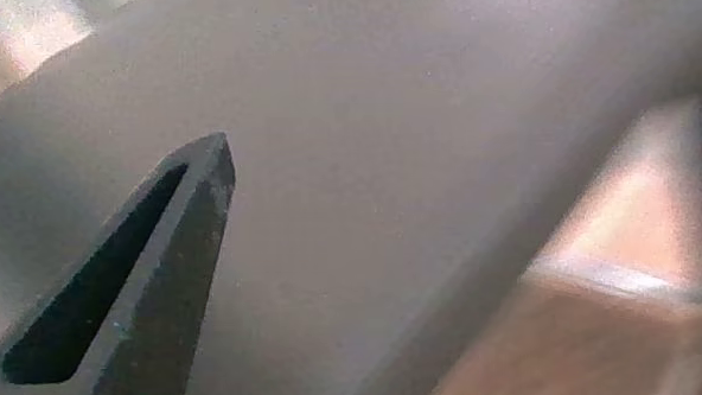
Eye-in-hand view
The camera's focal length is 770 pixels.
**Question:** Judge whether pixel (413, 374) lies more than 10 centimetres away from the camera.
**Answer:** yes

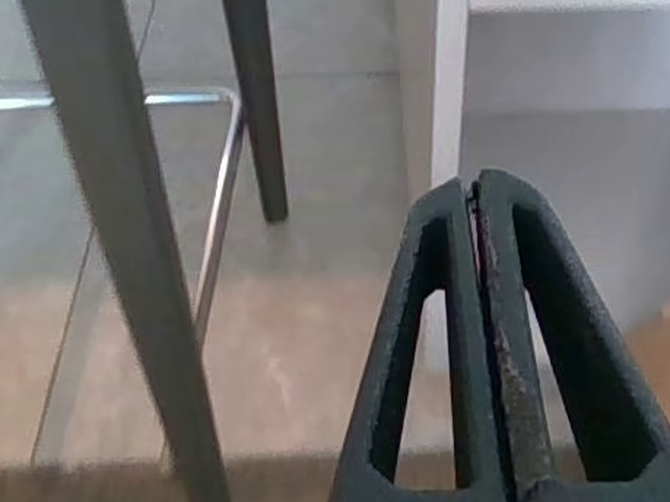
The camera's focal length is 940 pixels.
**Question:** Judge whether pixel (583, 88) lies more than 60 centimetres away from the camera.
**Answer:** yes

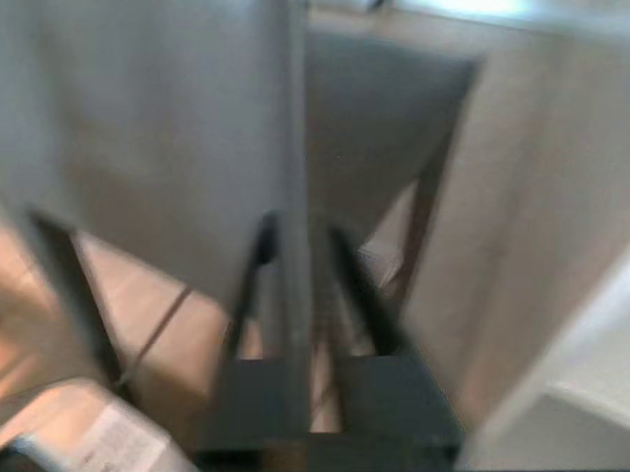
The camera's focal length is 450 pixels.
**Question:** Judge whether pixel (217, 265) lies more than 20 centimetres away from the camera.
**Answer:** yes

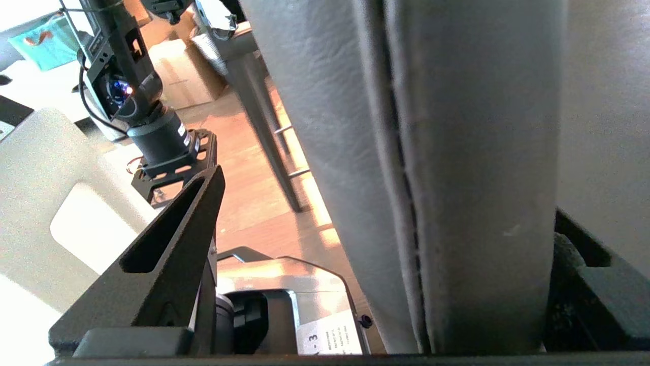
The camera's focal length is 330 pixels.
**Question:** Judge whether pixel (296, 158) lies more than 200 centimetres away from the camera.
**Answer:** no

